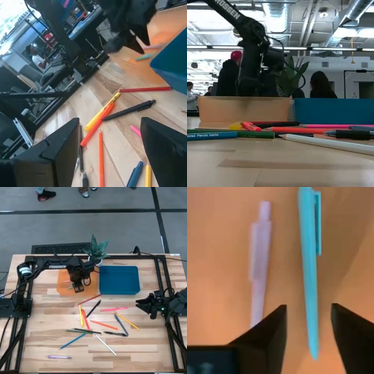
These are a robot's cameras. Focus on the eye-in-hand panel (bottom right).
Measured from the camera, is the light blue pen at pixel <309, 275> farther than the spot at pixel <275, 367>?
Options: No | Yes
Yes
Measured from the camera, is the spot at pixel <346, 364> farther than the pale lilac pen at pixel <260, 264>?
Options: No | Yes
No
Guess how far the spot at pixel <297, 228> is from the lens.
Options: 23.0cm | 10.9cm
10.9cm
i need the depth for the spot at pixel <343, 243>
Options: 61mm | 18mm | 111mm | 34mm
111mm
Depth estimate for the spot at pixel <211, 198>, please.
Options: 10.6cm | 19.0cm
10.6cm
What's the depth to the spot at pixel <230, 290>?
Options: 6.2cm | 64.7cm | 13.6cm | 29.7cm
13.6cm
